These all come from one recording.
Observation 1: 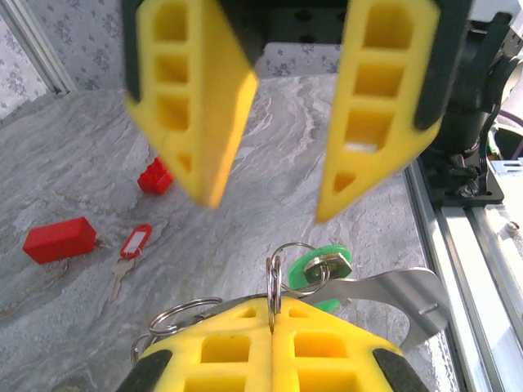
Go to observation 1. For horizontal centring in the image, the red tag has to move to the right.
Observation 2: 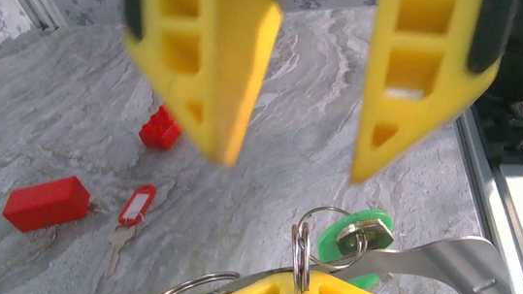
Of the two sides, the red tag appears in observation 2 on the left.
